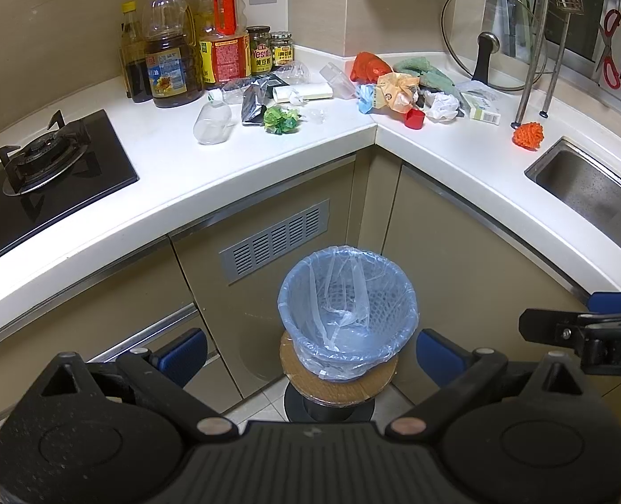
Ranking the gas hob near (37,157) and the point at (249,18) by depth, the farther comes out as the point at (249,18).
The actual distance between the point at (217,317) and the gas hob near (37,157) is close to 45.7 centimetres.
distance from the white corner countertop near (463,157) to the point at (428,198) is roughly 10.1 centimetres
Ranking the white corner countertop near (463,157) and the point at (429,52) by depth, the farther comes out as the point at (429,52).
Going straight from the point at (347,59) to the point at (249,18) covers 28.1 centimetres.
